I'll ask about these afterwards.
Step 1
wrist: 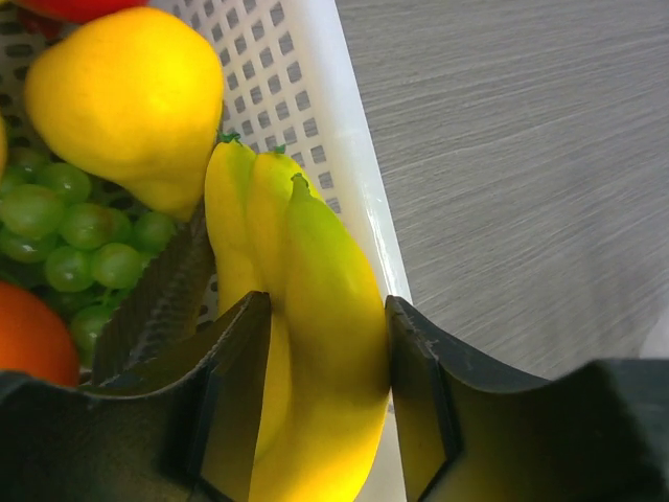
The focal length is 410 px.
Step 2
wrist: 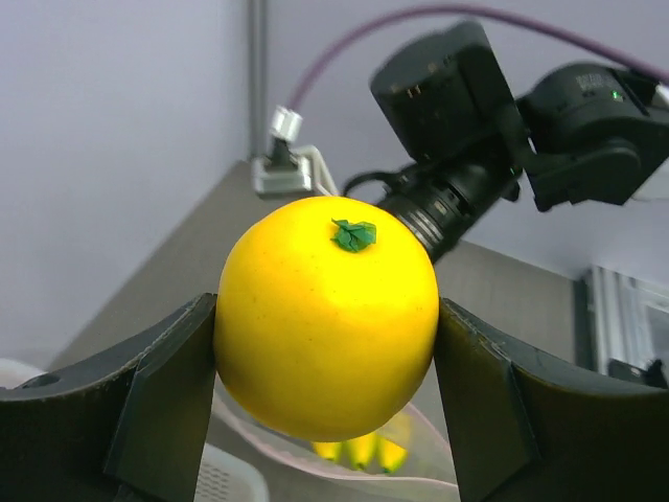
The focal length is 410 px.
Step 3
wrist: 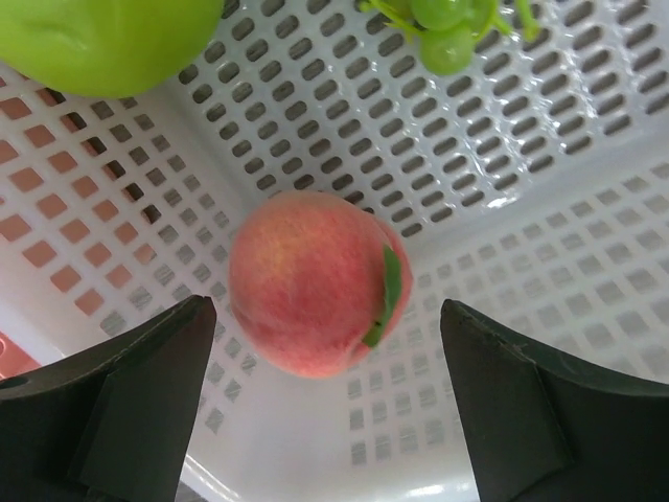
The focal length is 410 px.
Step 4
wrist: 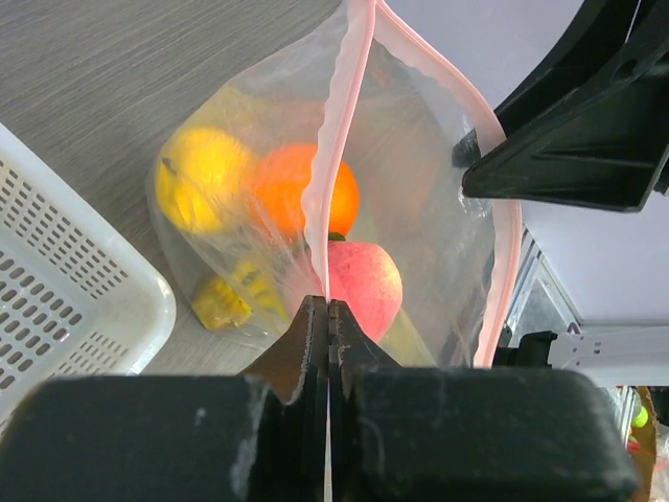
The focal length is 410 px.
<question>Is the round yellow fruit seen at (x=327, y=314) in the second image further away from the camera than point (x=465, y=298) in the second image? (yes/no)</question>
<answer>no</answer>
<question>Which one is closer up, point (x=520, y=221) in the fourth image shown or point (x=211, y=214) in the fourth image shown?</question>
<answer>Point (x=520, y=221) in the fourth image shown is in front.</answer>
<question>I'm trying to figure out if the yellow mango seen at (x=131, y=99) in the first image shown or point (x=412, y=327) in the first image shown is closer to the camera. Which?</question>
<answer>Should be point (x=412, y=327) in the first image shown.</answer>
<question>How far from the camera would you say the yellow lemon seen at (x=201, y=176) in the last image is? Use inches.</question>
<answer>Approximately 11.2 in.</answer>
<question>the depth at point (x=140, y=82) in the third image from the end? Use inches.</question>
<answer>20.1 in or so.</answer>
